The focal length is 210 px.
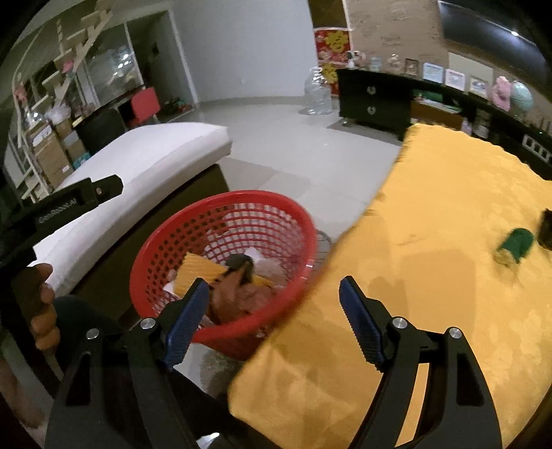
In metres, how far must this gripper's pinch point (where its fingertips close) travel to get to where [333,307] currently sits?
0.06

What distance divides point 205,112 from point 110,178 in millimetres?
3078

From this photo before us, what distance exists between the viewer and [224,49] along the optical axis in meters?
1.95

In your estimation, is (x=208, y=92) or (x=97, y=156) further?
(x=208, y=92)

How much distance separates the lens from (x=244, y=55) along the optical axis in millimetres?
1878

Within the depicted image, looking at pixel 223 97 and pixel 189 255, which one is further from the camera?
pixel 223 97

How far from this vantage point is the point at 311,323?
15.5 cm

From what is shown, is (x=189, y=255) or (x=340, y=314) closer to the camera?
(x=340, y=314)

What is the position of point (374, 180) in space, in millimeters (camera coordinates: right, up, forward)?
(464, 218, 891)

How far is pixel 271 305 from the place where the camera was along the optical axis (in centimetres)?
14.7

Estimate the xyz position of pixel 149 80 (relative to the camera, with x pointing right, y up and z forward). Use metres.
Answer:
(-2.833, 3.320, 3.338)

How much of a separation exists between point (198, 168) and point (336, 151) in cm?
88.0

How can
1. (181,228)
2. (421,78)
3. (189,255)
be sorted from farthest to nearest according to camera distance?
(421,78), (181,228), (189,255)

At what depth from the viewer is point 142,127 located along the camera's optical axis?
719 mm

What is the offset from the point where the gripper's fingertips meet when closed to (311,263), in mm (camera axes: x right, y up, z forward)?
(29, 7, 43)

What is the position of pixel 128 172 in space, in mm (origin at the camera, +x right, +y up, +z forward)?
(-331, 124, 388)

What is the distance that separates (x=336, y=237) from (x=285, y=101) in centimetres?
195.8

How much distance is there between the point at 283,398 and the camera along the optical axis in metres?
0.12

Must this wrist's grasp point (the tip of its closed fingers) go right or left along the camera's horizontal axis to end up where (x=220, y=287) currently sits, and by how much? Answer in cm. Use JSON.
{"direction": "left", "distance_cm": 4.8}

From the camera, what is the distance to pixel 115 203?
34.6 cm

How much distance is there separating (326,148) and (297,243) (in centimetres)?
108.1

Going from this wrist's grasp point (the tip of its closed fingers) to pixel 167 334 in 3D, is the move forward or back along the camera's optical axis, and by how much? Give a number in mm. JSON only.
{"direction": "back", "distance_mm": 65}

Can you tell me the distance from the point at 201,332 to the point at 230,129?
1910mm

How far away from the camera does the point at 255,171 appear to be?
3.631 feet

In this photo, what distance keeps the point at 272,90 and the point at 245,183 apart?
167.3 centimetres

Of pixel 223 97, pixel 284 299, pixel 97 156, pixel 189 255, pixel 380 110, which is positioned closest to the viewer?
pixel 284 299

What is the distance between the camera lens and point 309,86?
149.6 centimetres
